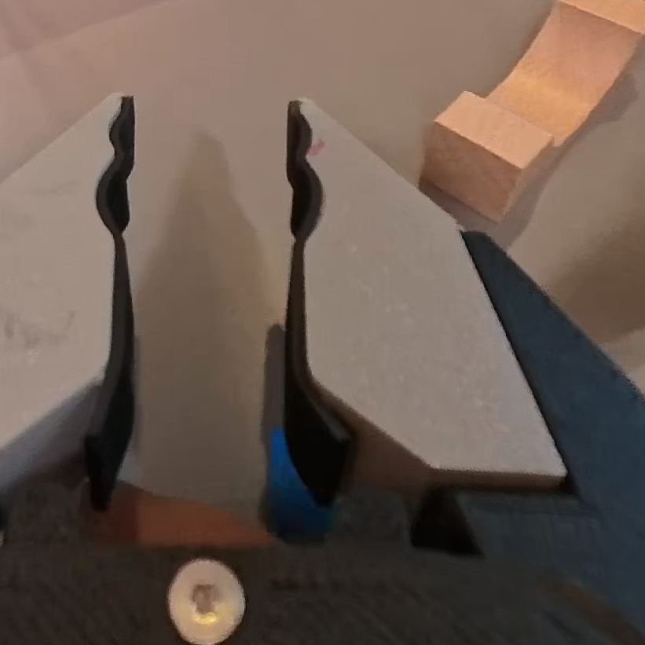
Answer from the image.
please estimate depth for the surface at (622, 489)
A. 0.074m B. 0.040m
A.
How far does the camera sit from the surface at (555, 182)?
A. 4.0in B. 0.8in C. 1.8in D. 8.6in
D.
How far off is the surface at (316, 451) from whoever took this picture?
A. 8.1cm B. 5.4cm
A.
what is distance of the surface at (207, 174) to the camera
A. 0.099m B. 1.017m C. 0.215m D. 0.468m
C.
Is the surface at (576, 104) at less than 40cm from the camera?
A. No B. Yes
B.
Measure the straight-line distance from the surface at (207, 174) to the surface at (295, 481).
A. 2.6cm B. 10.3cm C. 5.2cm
B.
